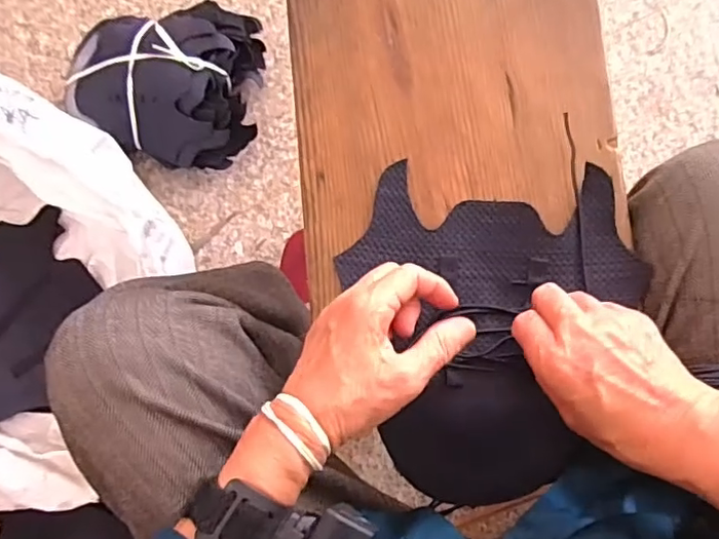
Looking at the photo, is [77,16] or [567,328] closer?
[567,328]

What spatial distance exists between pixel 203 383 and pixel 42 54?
0.790m

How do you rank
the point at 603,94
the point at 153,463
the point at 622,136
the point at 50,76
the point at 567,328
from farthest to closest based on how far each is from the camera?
the point at 50,76 → the point at 622,136 → the point at 603,94 → the point at 153,463 → the point at 567,328

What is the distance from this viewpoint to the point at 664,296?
14.59 inches

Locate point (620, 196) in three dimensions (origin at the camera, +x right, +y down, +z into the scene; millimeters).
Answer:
(184, -50, 397)

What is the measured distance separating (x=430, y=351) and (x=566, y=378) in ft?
0.257

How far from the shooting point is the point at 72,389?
0.377 metres

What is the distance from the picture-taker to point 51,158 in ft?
1.939

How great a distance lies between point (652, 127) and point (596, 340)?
63.4cm

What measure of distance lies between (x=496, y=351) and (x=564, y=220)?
0.346 ft

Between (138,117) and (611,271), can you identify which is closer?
(611,271)

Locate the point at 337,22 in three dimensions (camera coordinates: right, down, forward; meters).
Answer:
(-0.013, -0.181, 0.462)

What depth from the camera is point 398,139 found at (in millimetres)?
437

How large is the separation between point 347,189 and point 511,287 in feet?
0.453

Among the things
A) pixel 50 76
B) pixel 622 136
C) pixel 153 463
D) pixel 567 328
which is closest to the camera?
pixel 567 328

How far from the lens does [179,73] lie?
831 millimetres

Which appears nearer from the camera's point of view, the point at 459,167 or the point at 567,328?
the point at 567,328

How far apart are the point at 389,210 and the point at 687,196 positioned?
20.0cm

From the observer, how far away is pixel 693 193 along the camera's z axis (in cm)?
36.2

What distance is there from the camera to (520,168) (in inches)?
16.44

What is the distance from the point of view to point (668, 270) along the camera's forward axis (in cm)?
37.0

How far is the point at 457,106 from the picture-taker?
1.430ft

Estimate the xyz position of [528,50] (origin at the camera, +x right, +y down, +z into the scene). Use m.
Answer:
(0.126, -0.158, 0.434)
